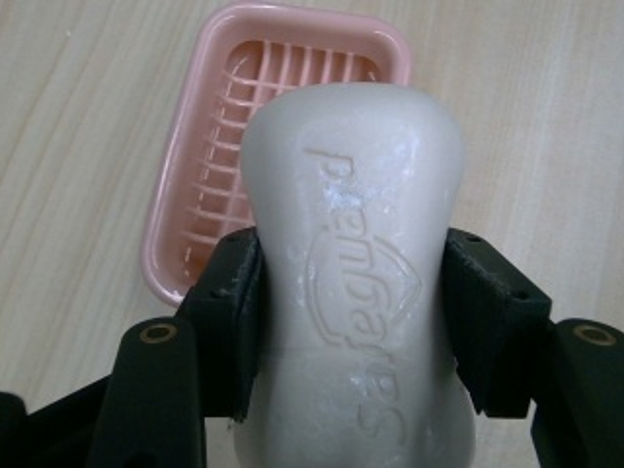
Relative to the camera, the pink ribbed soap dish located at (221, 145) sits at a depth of 170 millimeters.
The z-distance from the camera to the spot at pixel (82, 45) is 199 millimeters.
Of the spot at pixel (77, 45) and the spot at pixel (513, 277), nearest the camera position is the spot at pixel (513, 277).
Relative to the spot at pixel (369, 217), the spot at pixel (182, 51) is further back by 118 millimeters.
